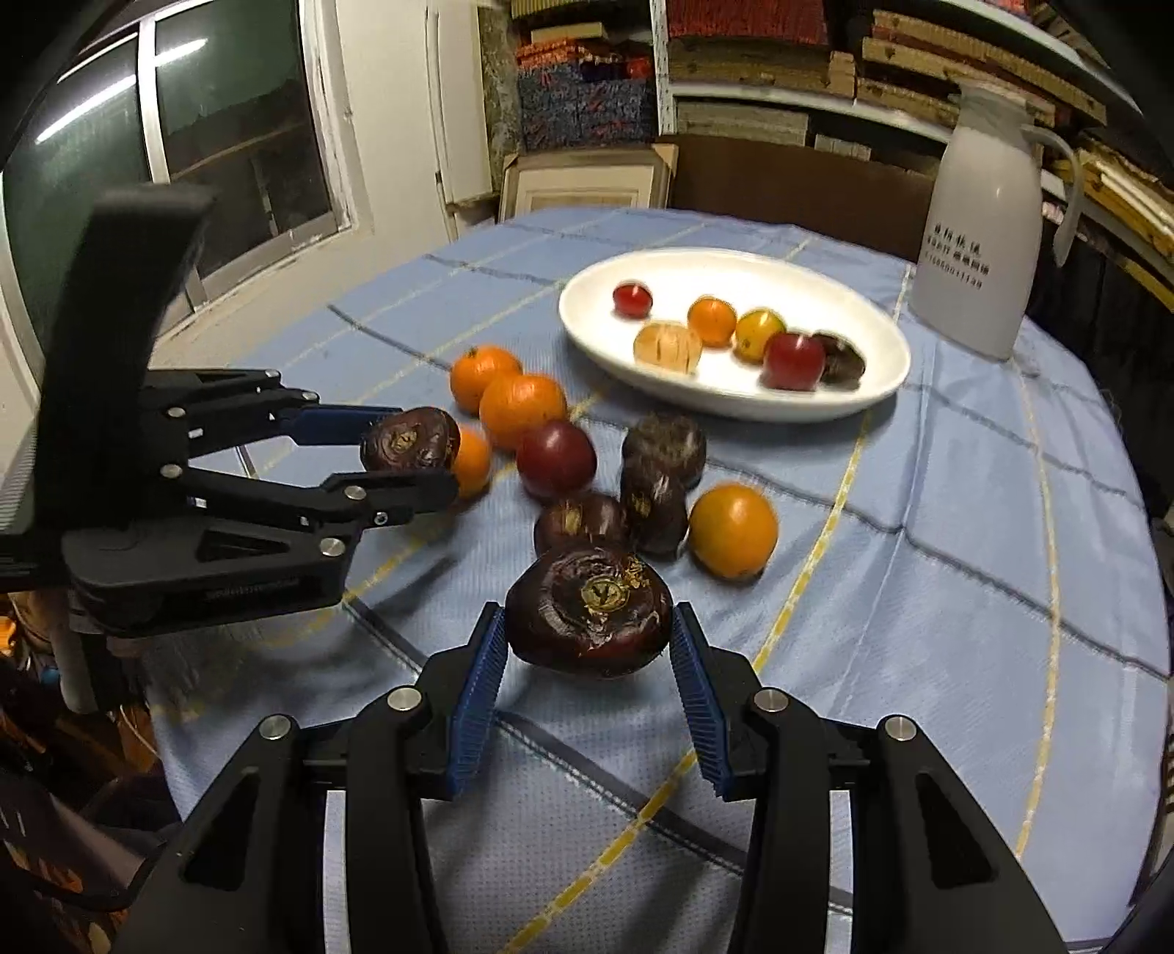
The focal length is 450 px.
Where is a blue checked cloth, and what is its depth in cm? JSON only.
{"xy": [923, 614], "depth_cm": 15.4}
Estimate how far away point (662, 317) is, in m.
0.33
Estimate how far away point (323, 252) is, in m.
1.04
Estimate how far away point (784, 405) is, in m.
0.21
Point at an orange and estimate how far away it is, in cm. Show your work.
Pixel: (731, 521)
Edge pixels: (712, 571), (752, 490)
Size in pixels = √((752 - 712)² + (571 - 490)²) = 90 px
Real size ≈ 3.5 cm
Depth = focal length × real size / size in pixels = 450 × 3.5 / 90 = 17.5 cm
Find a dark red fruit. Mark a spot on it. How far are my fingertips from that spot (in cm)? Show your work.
Where the fingertips would meet: pixel (594, 624), depth ≈ 12.9 cm
Dark red fruit: pixel (556, 455), depth ≈ 19.8 cm
Ahead = object depth - fingertip depth = 19.8 - 12.9 = 6.9 cm
Right of the fingertips ≈ -1.6 cm
Down from the fingertips ≈ -5.6 cm
Total distance = √(ahead² + right² + down²) = √(6.9² + (-1.6)² + (-5.6)²) = 9.0 cm
